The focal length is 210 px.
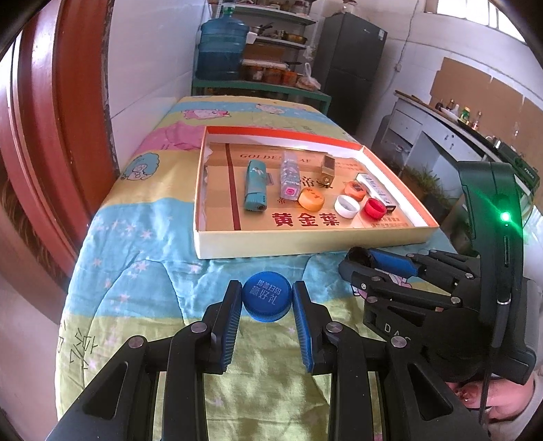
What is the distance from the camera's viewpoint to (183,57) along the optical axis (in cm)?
56.3

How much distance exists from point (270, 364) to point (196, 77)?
1.27m

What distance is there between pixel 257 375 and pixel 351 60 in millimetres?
2450

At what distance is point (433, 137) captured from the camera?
98.6 centimetres

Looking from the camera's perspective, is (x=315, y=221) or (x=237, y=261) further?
(x=315, y=221)

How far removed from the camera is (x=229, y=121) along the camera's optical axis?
1.393 feet

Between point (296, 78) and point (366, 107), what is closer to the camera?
point (296, 78)

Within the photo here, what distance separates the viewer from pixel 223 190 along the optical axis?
9.00 inches

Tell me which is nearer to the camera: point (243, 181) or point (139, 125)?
point (243, 181)

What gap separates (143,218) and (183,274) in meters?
0.08

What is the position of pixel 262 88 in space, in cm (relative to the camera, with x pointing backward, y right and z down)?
(-101.0, -4.7, -73.0)

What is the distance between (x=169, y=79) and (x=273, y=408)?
672 mm

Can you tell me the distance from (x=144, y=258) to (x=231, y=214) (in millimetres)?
94

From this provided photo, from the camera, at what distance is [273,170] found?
0.28 m

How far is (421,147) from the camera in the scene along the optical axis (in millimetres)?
1166

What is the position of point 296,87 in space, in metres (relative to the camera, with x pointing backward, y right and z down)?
(-1.097, 0.149, -0.805)

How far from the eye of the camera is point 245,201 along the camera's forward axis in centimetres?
20.9

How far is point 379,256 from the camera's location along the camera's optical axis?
181 mm

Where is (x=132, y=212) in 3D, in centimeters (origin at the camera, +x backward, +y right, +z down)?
(-18.7, -14.3, -1.0)

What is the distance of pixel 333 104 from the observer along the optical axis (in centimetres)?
198.0

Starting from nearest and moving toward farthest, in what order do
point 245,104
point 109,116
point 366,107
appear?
point 109,116, point 245,104, point 366,107

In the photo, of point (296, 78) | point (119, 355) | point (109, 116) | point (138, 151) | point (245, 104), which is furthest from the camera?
point (296, 78)

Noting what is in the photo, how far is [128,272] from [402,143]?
5.721ft
